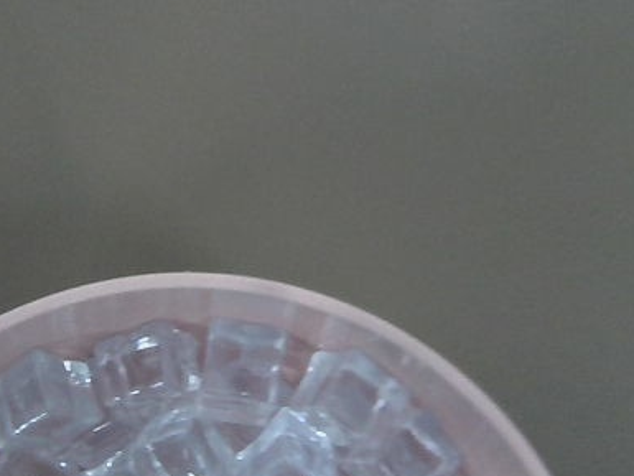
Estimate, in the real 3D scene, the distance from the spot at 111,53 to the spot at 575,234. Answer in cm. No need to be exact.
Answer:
19
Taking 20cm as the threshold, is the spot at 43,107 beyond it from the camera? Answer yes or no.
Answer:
yes
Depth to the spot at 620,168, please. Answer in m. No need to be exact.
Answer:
0.29
